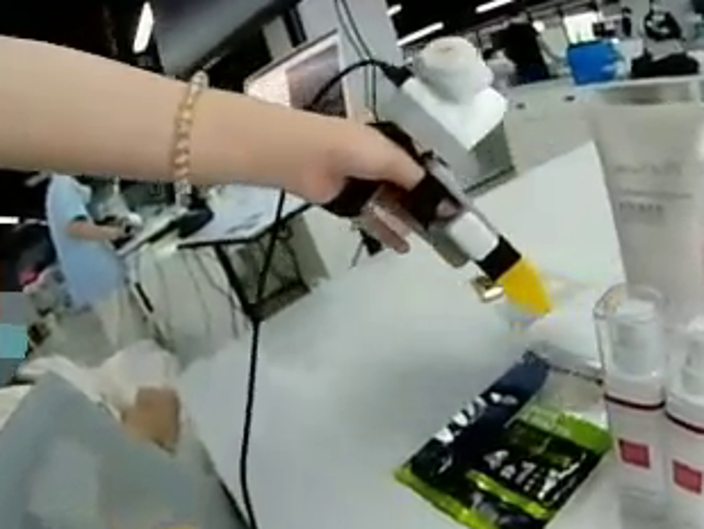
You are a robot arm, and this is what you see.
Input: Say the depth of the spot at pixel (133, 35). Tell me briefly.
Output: Measured from the camera, the spot at pixel (133, 35) is 3742mm away.
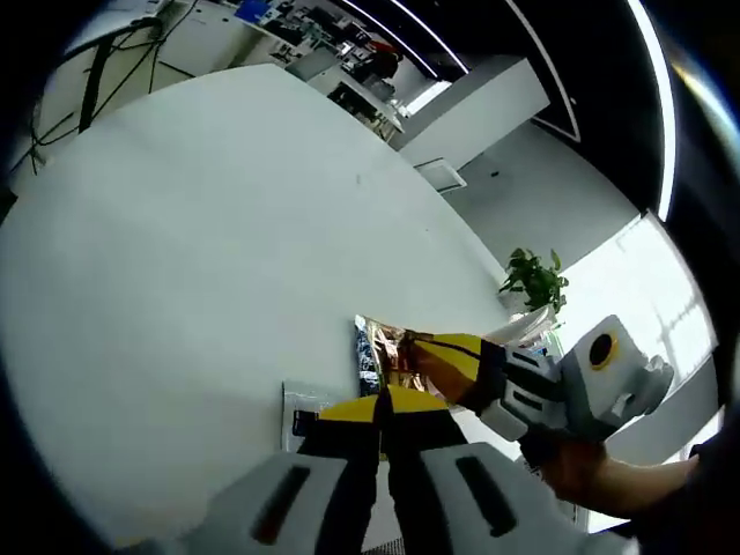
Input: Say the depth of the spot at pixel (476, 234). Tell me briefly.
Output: Measured from the camera, the spot at pixel (476, 234) is 2974mm away.
